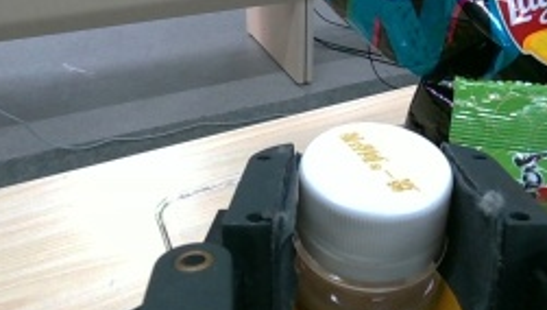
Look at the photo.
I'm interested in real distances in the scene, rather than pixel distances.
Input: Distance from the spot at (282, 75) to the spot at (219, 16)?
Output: about 67.6 centimeters
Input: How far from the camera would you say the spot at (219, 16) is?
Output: about 234.5 centimeters
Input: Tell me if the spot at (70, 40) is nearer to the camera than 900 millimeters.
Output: nope
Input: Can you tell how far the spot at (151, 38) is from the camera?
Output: about 214.5 centimeters
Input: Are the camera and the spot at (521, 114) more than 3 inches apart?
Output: yep
